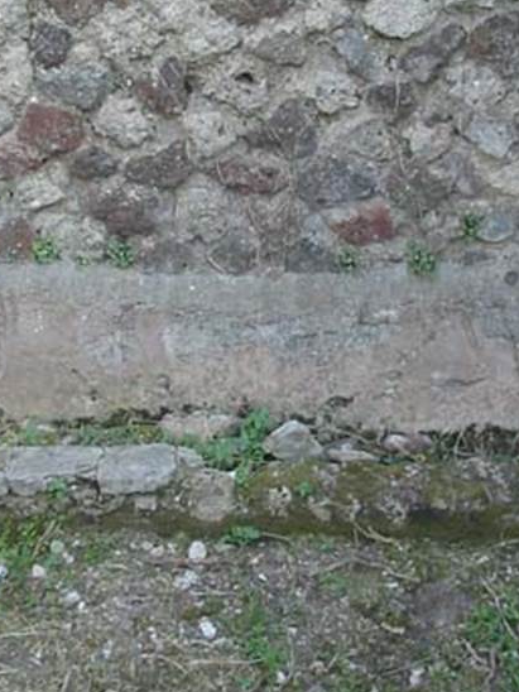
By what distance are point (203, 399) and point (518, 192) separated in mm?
1166

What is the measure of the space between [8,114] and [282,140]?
0.84 m

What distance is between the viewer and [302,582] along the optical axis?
3.38 meters

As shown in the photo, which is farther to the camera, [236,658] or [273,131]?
[273,131]

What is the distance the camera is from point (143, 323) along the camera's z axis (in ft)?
12.8

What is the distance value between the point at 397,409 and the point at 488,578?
71cm

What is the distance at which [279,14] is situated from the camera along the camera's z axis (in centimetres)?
369

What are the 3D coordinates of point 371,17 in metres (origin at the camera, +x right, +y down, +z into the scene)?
(0.33, -0.97, 3.67)

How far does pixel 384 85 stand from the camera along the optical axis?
3.73 meters

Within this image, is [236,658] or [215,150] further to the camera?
[215,150]

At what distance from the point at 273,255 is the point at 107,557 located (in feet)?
3.48

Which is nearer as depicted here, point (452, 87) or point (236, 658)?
point (236, 658)

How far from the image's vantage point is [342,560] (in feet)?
11.3

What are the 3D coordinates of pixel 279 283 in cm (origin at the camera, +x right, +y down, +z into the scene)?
(6, -19, 389)

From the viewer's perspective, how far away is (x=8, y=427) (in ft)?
12.9

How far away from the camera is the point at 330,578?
11.1 ft

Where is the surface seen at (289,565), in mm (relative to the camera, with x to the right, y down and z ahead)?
(83, 600, 3449)

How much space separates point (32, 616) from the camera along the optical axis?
329 cm

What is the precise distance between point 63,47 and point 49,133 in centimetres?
26

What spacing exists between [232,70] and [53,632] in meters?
1.70

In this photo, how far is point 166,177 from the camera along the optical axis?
385 centimetres
